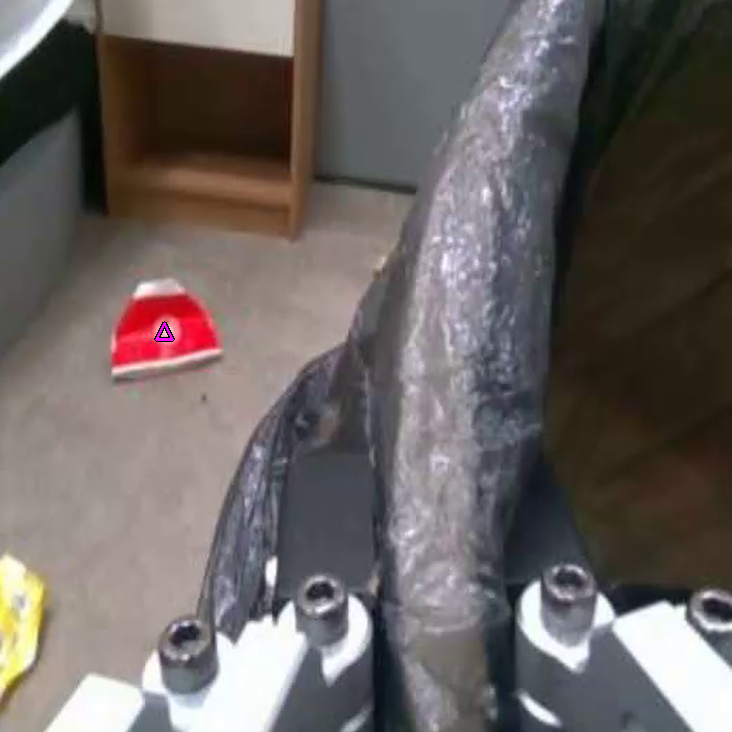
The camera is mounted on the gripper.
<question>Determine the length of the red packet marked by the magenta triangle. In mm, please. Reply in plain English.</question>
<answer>Around 150mm, longest side.</answer>
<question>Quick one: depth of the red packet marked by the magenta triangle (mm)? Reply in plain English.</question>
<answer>Roughly 1034mm from the viewpoint.</answer>
